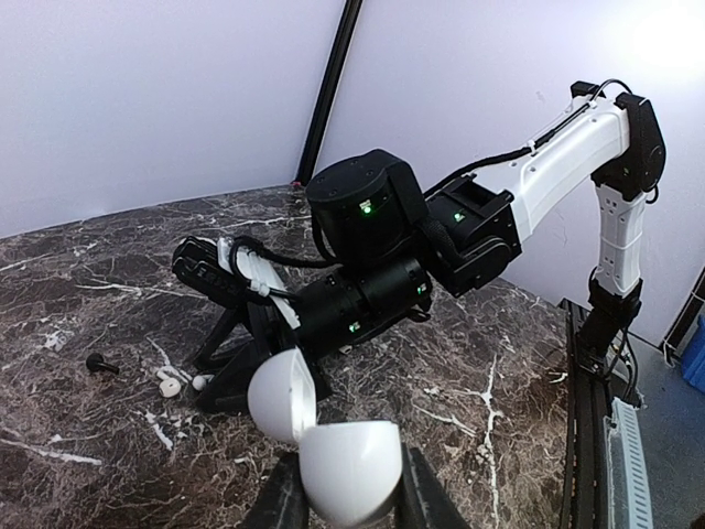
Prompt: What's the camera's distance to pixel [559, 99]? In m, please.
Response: The z-distance from the camera to pixel [559, 99] is 0.653 metres.

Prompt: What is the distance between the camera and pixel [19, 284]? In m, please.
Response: Seen from the camera, pixel [19, 284] lies at a depth of 0.314 metres.

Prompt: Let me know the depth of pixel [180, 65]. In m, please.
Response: The z-distance from the camera to pixel [180, 65] is 0.540 metres.

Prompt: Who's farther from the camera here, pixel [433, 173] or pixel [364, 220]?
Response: In terms of distance to the camera, between pixel [433, 173] and pixel [364, 220] the larger belongs to pixel [433, 173].

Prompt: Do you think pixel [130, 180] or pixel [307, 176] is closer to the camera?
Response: Depth-wise, of pixel [130, 180] and pixel [307, 176], the nearer is pixel [130, 180].

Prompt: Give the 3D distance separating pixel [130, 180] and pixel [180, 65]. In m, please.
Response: The distance of pixel [130, 180] from pixel [180, 65] is about 0.214 metres.

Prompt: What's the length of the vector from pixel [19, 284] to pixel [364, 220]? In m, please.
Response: Measured point to point, pixel [19, 284] and pixel [364, 220] are 0.386 metres apart.

